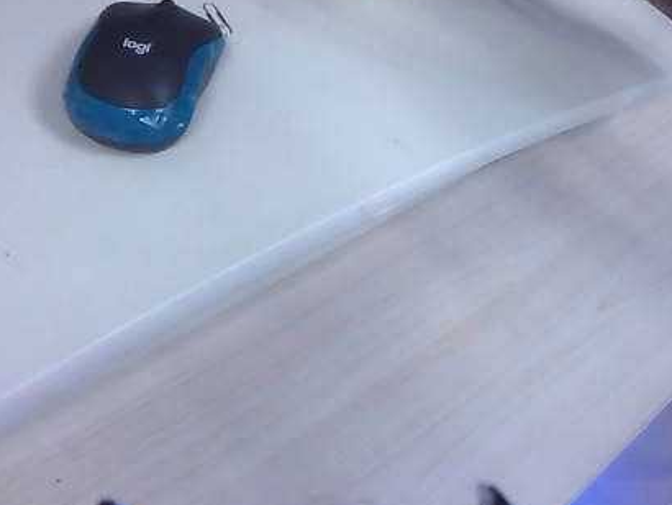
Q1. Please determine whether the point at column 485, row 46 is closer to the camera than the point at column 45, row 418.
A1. No

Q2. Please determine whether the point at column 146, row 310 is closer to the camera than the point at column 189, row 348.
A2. Yes

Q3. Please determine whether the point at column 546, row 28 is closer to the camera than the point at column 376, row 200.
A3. No

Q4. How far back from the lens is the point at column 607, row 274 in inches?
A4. 16.7

